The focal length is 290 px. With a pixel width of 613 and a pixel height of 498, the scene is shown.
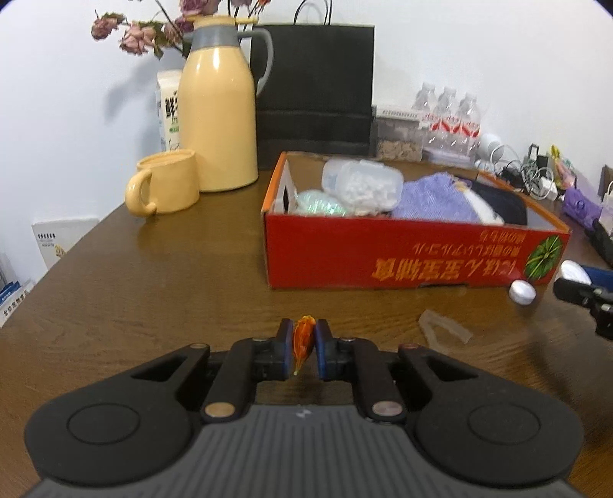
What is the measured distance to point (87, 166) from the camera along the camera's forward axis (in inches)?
26.38

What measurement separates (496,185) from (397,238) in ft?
0.919

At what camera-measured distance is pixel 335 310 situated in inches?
8.73

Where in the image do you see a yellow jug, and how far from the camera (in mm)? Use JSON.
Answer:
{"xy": [218, 111], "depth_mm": 397}

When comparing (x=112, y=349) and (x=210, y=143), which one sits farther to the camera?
(x=210, y=143)

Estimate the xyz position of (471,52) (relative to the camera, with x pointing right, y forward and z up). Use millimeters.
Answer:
(441, 511, 538)

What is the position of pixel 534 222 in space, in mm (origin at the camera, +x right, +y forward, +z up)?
(290, 273, 43)

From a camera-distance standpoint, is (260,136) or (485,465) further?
(260,136)

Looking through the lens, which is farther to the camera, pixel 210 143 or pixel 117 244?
pixel 210 143

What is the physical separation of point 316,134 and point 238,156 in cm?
19.0

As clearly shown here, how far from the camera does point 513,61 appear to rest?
1.644 feet

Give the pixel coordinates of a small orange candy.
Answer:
(303, 339)

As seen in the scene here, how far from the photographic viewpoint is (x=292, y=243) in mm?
216

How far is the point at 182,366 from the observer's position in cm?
7.7

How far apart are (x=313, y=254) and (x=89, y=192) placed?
0.882 meters

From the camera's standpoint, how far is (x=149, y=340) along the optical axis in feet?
0.614

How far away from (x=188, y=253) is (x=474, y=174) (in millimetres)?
443

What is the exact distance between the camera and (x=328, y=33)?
444 mm

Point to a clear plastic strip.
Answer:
[456,327]

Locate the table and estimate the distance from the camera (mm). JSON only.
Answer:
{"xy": [153, 276], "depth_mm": 257}

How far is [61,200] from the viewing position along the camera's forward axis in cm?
72.0
